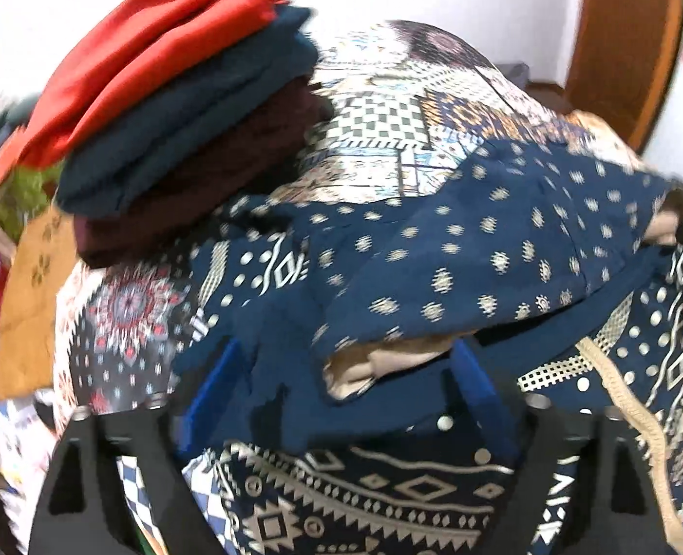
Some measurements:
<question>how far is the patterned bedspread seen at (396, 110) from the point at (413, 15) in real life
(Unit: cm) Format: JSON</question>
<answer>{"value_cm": 131.4}</answer>
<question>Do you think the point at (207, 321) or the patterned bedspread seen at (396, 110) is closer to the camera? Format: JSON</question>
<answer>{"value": "point at (207, 321)"}</answer>
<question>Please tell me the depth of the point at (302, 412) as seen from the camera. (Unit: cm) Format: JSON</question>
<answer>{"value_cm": 15.8}</answer>
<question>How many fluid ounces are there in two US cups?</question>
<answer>16 fluid ounces</answer>
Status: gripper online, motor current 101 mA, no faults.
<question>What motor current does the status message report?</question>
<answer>101 mA</answer>
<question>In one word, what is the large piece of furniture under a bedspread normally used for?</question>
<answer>Sleeping</answer>
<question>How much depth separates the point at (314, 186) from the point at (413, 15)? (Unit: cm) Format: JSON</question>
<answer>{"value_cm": 72.7}</answer>
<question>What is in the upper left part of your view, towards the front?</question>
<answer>It is a stack of folded fabric items.</answer>
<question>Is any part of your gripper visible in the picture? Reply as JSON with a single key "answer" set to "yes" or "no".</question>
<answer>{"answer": "yes"}</answer>
